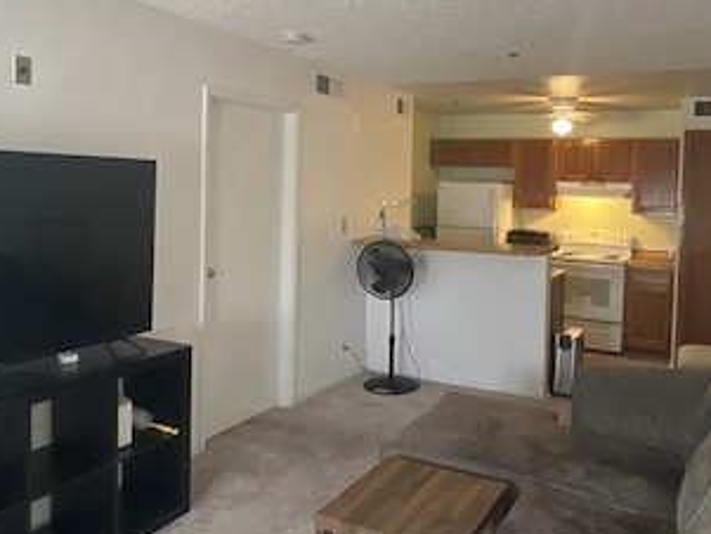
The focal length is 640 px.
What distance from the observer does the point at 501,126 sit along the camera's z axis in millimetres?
6601

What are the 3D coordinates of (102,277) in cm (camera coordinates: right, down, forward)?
(-95, 2, 266)

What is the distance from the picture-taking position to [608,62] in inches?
145

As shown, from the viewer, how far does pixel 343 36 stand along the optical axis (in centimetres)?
341

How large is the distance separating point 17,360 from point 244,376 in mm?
1829

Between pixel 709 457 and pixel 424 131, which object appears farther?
pixel 424 131

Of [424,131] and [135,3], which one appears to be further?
[424,131]

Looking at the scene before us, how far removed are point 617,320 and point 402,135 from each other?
8.46ft

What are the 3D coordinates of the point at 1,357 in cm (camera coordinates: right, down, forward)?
(-115, 28, 236)

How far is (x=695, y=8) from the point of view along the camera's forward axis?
257cm

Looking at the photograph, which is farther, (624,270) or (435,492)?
(624,270)

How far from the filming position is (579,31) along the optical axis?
119 inches

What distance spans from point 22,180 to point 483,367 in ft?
11.0

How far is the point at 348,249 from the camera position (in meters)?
4.90

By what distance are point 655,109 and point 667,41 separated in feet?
9.38

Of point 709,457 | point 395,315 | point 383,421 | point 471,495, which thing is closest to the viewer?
point 709,457

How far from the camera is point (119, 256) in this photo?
271 centimetres

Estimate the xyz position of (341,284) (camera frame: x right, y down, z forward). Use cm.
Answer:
(-7, 11, 486)

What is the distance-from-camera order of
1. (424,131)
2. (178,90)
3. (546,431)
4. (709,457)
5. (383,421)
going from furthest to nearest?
(424,131)
(383,421)
(178,90)
(546,431)
(709,457)

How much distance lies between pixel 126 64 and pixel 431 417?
6.89ft

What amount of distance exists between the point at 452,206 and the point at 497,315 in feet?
6.98

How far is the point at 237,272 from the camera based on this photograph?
4.02m

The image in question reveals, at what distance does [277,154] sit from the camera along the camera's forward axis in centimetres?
422
